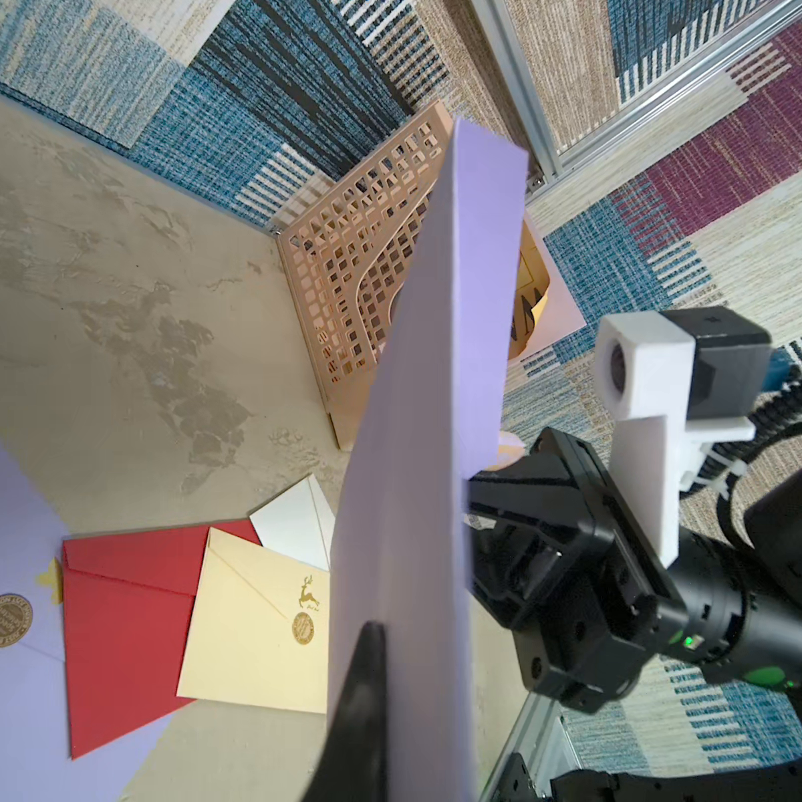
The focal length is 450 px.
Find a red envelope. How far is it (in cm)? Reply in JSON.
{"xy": [129, 575], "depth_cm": 29.8}
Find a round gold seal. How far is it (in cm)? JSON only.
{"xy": [5, 619], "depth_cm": 24.1}
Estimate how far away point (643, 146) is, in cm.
73.8
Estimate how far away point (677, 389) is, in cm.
16.0
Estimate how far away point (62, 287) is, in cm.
34.9
